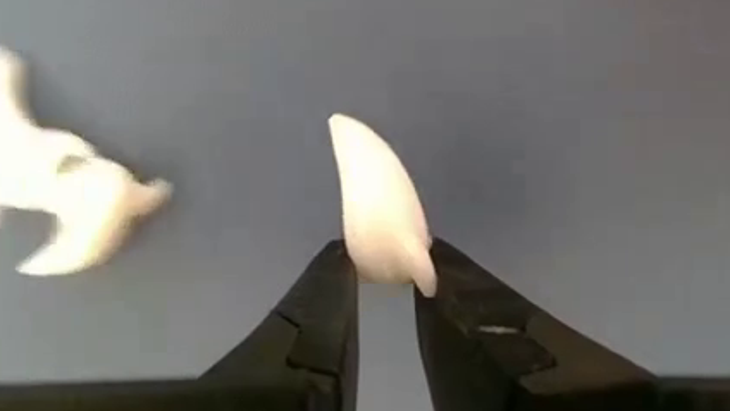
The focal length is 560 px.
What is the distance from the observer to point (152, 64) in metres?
0.11

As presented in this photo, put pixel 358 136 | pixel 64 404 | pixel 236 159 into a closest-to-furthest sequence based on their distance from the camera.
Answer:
pixel 64 404 → pixel 358 136 → pixel 236 159

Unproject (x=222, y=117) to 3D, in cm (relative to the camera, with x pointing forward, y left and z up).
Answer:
(11.2, 2.9, 1.8)

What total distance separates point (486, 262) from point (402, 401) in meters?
0.04

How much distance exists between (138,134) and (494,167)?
73mm

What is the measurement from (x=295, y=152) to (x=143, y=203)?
3.4 cm

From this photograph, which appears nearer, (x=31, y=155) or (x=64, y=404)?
(x=64, y=404)

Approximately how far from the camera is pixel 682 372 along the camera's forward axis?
0.422 feet

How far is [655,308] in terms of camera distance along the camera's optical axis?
0.405ft

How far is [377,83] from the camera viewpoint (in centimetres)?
10.9

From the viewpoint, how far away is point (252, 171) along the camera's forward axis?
0.12 metres

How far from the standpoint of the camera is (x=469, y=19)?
0.10 metres

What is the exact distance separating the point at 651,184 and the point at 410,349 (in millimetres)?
61

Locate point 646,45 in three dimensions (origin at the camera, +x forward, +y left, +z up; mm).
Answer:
(104, -51, 29)

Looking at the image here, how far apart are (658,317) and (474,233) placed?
0.04 meters

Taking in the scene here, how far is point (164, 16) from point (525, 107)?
0.07 metres

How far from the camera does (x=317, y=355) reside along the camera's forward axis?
0.212ft

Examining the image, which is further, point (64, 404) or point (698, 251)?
point (698, 251)

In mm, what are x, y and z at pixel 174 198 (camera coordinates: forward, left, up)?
(119, 41, 2)

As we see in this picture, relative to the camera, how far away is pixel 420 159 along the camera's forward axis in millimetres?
114

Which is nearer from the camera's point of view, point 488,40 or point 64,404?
point 64,404

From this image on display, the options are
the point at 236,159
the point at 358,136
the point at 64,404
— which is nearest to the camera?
the point at 64,404

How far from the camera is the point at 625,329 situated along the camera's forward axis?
0.412 ft
